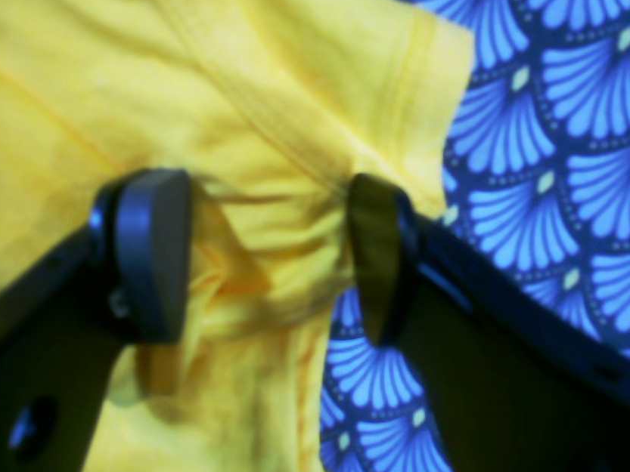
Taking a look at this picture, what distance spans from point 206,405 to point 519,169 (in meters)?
0.114

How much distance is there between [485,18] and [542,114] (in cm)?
3.0

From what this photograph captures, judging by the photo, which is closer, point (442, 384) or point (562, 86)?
point (442, 384)

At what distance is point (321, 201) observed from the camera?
0.110 metres

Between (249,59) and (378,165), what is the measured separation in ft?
0.132

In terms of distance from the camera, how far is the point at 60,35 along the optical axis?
95 millimetres

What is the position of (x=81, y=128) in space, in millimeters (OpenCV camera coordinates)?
(-61, -28, 101)

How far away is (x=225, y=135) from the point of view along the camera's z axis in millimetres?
101

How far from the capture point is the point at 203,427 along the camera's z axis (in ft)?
0.411

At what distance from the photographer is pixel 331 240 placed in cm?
11.8

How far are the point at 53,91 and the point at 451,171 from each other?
109 millimetres

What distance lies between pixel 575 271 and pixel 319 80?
9.2 cm

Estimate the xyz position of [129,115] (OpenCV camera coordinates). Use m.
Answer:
(-0.047, -0.030, 0.099)

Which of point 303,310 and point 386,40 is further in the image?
point 303,310

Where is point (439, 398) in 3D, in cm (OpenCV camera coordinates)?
(2.4, 3.2, 8.5)

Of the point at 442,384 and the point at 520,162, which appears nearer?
the point at 442,384

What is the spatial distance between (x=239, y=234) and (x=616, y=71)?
10.9 cm

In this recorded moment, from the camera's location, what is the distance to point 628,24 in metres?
0.114

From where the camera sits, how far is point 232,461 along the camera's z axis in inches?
4.94

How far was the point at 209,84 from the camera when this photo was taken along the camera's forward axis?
0.322 ft

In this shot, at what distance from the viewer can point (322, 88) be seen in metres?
0.100
